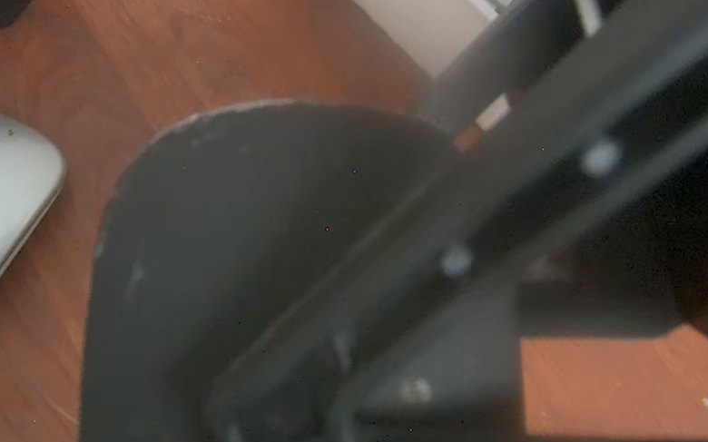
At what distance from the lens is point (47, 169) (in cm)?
22.8

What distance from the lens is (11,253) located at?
0.212m

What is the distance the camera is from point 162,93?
0.878ft

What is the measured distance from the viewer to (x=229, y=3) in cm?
29.5

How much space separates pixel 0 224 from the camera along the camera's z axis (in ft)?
0.685
